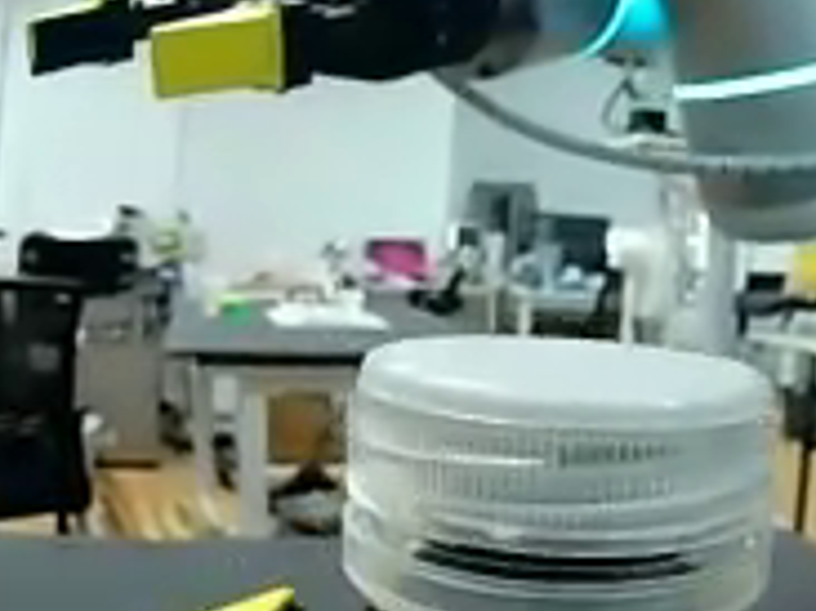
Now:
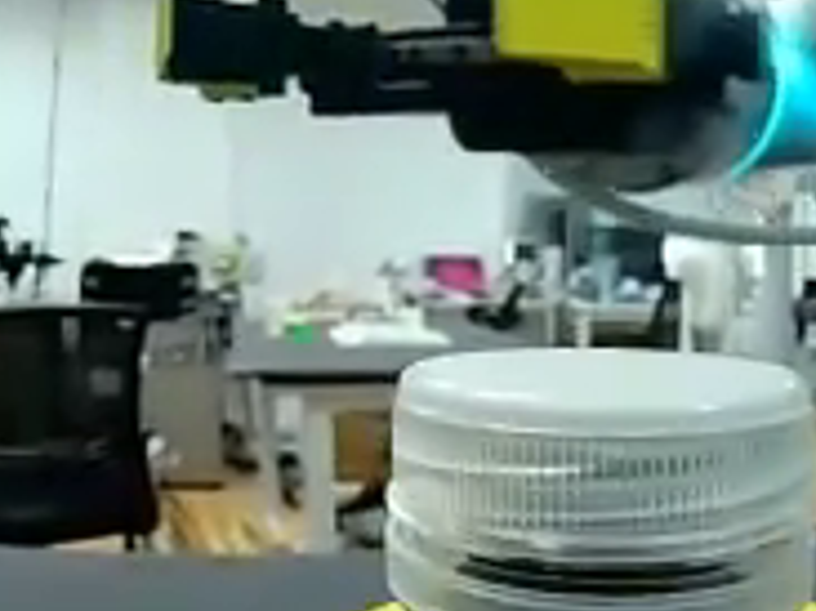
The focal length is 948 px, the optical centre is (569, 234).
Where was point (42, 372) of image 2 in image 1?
out of view
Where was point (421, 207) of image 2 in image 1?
[363, 189]
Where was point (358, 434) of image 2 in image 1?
[294, 417]
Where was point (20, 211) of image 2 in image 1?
out of view
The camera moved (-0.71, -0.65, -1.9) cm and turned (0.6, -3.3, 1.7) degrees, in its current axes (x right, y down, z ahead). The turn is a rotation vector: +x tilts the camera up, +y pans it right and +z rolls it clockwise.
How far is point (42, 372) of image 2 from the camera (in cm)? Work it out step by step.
Match in image 1: out of view, so can't triangulate
Depth by eye ≈ 149.8 cm
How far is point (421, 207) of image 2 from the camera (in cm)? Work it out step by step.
Match in image 1: (363, 189)
Lens distortion: small
Corrected for the turn = (363, 189) rotated by (-0.6, 3.3, -1.7) degrees = (419, 205)
Shift in x = 419 - 421 = -2 px, too small to triangulate
Depth by eye ≈ 365.6 cm
